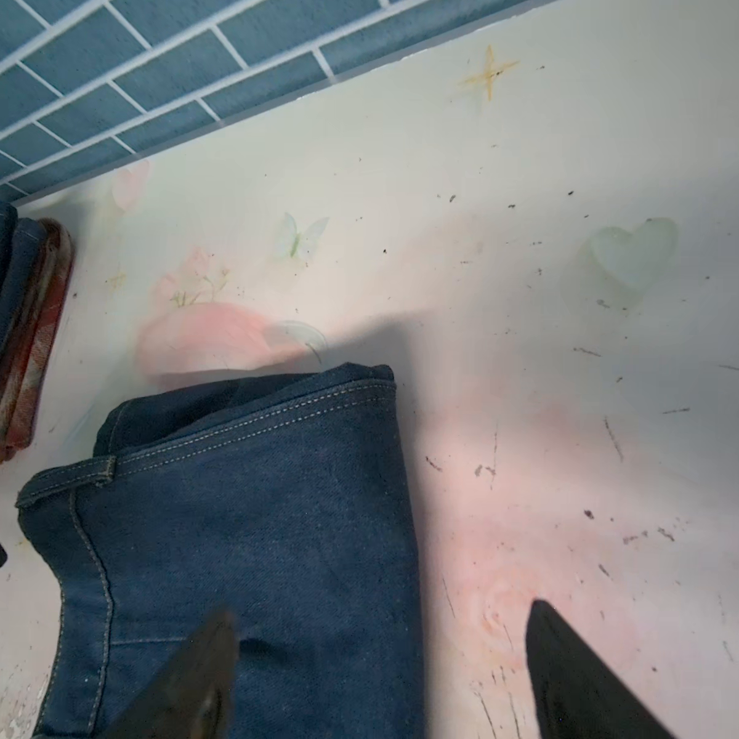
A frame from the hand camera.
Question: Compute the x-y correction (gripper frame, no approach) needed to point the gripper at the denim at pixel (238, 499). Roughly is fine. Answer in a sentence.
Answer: You'd move 61 mm left and 44 mm down.

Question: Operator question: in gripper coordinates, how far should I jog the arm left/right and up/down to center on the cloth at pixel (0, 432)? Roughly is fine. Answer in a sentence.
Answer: It's 321 mm left and 108 mm down in the gripper's frame.

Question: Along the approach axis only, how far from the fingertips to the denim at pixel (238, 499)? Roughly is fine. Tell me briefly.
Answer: 90 mm along the approach axis.

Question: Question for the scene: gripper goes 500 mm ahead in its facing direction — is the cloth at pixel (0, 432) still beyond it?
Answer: No

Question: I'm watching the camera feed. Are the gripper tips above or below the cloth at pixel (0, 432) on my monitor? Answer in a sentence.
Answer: In the picture, the gripper tips are below the cloth at pixel (0, 432).

